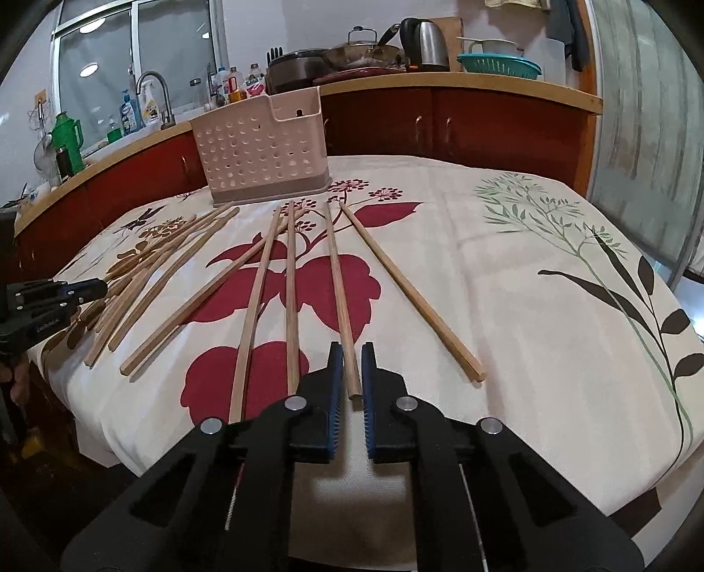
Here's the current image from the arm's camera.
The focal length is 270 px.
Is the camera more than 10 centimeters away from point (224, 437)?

No

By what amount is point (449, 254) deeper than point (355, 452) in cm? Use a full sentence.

The camera's distance to point (449, 254) is greater than its distance to point (355, 452) by 10.6 centimeters.

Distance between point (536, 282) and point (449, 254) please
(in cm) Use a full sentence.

The segment joining point (536, 282) and point (449, 254) has a length of 7.4 centimeters.

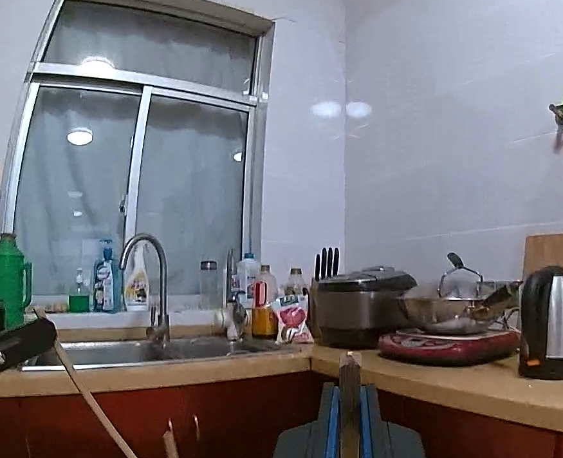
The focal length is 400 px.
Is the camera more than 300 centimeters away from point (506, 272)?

No

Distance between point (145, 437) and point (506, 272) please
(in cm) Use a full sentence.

The segment joining point (145, 437) and point (506, 272) has a length of 118.0 centimeters.

